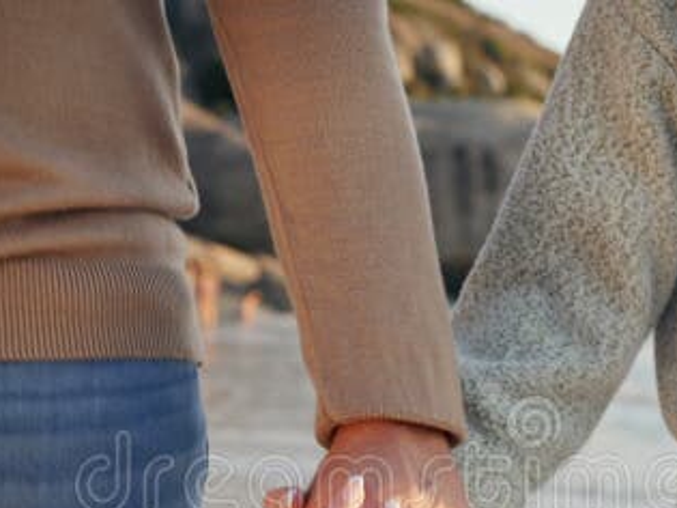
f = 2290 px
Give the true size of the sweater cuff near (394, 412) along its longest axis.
0.1 m.

